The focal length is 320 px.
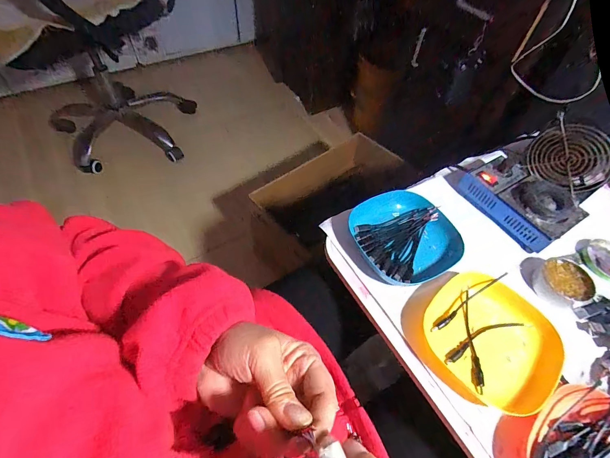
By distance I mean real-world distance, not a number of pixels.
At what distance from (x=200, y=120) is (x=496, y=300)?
4.706ft

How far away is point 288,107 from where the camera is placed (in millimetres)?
1479

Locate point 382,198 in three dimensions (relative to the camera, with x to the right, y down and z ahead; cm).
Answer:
(11.1, -4.4, 45.4)

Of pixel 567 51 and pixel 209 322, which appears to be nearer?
pixel 209 322

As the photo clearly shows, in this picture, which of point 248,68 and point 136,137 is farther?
point 248,68

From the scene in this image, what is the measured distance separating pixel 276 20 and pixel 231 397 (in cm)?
122.9

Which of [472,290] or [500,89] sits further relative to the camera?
[500,89]

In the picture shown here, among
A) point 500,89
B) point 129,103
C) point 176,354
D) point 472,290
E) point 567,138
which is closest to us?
point 176,354

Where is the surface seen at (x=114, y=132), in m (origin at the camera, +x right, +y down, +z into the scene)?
(-0.760, -0.385, 1.269)

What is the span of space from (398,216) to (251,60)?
48.98 inches

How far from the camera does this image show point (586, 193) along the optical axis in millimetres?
505

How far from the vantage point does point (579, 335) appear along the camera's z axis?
1.288 ft

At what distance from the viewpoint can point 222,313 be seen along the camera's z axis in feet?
0.790

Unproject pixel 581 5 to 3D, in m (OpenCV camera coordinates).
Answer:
(0.470, -0.380, 0.540)

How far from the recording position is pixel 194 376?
22.8cm

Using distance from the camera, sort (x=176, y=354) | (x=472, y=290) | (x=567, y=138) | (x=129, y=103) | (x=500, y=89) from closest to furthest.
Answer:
(x=176, y=354)
(x=472, y=290)
(x=567, y=138)
(x=500, y=89)
(x=129, y=103)

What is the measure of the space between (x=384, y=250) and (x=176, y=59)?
5.301ft

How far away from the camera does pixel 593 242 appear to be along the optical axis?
18.46 inches

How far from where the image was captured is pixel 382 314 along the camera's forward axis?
1.292 ft

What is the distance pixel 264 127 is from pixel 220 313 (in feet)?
4.823

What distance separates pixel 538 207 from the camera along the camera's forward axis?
1.489ft

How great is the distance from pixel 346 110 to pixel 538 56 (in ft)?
2.705

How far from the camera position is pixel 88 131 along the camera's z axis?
126.7cm
